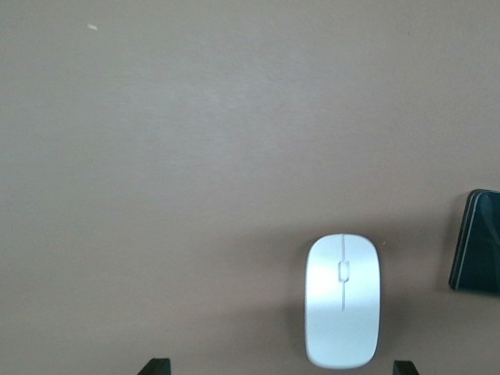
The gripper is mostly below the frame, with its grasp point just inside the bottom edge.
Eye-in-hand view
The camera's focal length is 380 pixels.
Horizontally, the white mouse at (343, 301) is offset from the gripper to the right.
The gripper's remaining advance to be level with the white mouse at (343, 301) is 13.2 cm.
